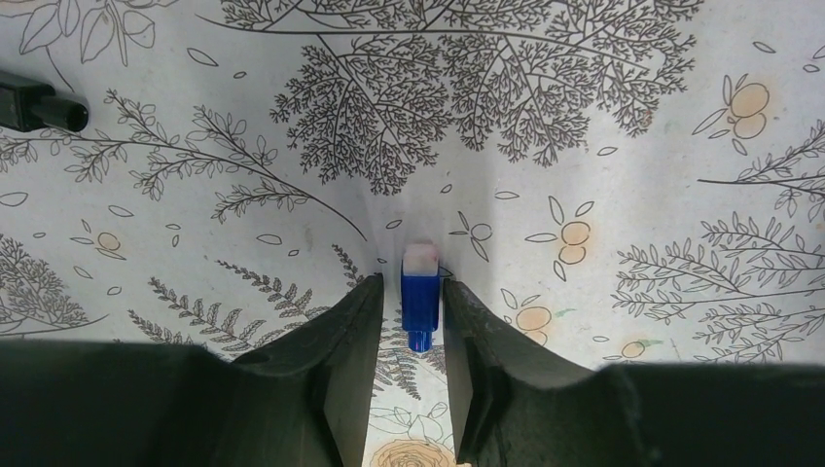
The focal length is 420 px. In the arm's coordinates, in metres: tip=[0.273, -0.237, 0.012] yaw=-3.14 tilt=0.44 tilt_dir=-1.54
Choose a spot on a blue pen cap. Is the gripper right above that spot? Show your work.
Blue pen cap: at (420, 304)
Going straight down, the gripper lands at: (408, 290)
Offset right in the picture ≈ 0.004 m
Offset up in the picture ≈ -0.002 m
Picture right, in the arm's axes = (cos(yaw), sin(yaw)) = (cos(-3.14), sin(-3.14)) = (-1.000, -0.002)
Picture up, in the arm's axes = (-sin(yaw), cos(yaw)) = (0.002, -1.000)
Move = offset right * picture right + offset up * picture up = 0.004 * (-1.000, -0.002) + (-0.002) * (0.002, -1.000) = (-0.004, 0.002) m
Target = tip + move = (0.273, -0.237) + (-0.004, 0.002) = (0.269, -0.235) m
Length of the move = sqrt((-0.004)^2 + 0.002^2) = 0.004 m
Lined up (within 0.02 m)? 0.004 < 0.02, so yes
